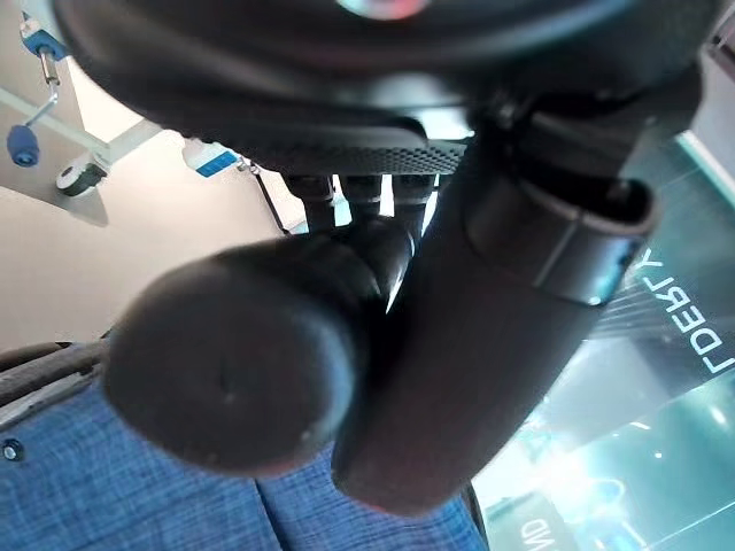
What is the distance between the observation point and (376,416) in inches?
2.55

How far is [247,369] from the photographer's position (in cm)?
4.4

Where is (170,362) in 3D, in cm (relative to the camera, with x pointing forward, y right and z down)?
(4.4, -2.7, 1.0)

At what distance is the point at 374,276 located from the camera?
73 millimetres

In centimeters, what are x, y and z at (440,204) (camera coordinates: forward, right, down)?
(5.8, 0.9, -1.4)

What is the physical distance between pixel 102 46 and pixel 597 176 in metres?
0.069

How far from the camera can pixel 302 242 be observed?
0.061 m

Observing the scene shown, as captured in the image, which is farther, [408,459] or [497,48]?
[408,459]

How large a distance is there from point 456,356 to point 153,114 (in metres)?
0.064

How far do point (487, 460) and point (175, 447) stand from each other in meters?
0.054

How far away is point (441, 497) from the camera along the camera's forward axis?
6.8 centimetres

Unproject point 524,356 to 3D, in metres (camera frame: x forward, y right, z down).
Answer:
(0.055, 0.022, 0.011)

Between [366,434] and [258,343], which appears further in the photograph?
[366,434]

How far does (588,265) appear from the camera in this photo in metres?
0.047

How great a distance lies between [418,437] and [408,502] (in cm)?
1.6

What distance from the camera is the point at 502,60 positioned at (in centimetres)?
4.4

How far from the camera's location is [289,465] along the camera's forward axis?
48 millimetres

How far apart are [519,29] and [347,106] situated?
0.082 feet

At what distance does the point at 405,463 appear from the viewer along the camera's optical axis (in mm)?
65

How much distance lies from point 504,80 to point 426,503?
0.244 feet

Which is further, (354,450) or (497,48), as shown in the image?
(354,450)
